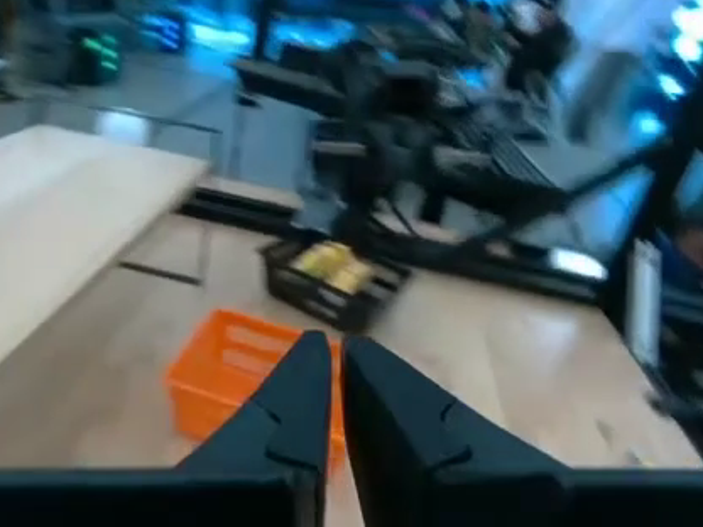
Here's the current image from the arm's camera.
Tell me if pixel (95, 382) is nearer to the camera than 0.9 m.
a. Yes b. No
a
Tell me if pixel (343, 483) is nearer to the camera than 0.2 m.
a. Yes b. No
b
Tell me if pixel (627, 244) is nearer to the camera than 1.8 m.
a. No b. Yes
b
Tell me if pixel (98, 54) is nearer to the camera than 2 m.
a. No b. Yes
a
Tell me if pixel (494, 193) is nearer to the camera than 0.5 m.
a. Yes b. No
b
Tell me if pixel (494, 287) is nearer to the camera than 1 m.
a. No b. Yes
b
